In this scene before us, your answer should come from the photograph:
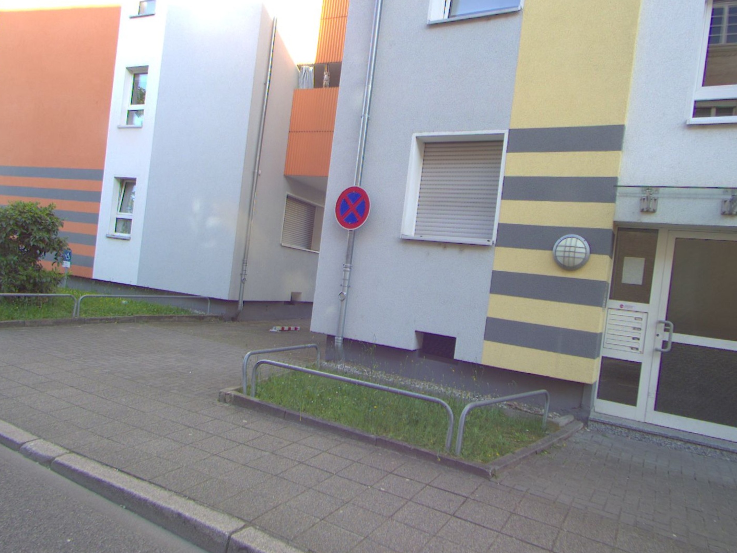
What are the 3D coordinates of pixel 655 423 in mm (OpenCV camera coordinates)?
(3216, 1586, 5814)

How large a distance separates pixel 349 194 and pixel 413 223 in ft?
3.18

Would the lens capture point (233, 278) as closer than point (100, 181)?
Yes

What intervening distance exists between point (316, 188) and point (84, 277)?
670 centimetres

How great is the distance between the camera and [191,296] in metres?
12.4

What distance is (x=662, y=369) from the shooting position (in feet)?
19.0

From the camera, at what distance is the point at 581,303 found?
5831 millimetres

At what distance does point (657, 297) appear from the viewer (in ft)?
19.3

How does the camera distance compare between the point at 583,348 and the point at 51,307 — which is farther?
the point at 51,307

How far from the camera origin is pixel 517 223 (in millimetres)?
6245

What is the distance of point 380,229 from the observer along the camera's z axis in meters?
7.12

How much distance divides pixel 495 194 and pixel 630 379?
2.65 metres

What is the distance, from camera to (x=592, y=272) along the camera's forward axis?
5.83m

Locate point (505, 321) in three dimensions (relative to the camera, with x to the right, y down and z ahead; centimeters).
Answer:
(166, 52, 624)

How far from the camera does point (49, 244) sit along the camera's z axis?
924cm

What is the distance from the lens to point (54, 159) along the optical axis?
14466 mm

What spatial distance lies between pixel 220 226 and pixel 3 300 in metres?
4.53

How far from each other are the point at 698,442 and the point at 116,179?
1361cm

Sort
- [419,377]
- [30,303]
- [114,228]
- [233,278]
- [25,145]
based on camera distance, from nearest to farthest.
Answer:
[419,377]
[30,303]
[233,278]
[114,228]
[25,145]

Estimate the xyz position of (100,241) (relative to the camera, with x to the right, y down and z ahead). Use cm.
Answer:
(-711, -89, 1355)

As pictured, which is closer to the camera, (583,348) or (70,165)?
(583,348)

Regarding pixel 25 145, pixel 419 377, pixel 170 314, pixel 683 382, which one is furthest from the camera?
pixel 25 145

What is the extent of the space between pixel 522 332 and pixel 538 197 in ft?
5.06
